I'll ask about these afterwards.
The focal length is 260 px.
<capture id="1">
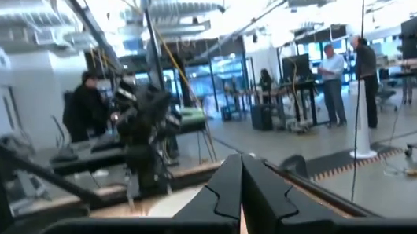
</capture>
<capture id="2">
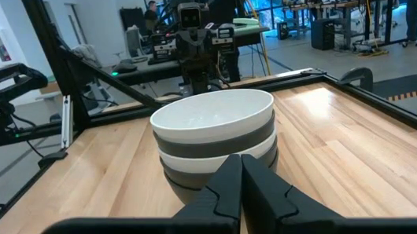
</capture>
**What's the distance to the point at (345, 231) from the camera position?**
Roughly 0.1 feet.

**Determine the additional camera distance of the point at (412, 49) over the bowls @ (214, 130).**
Roughly 13.0 feet.

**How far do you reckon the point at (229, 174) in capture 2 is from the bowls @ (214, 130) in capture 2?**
Roughly 0.5 feet.

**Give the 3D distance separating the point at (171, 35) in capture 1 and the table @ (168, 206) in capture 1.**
Roughly 17.8 feet.

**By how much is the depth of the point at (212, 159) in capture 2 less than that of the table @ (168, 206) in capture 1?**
1.3 feet.

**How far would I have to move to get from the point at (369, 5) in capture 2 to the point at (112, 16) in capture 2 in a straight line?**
Roughly 15.1 feet.

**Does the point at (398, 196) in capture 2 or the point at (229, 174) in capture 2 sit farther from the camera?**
The point at (398, 196) in capture 2.

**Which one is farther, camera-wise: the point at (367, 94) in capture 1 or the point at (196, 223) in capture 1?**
The point at (367, 94) in capture 1.

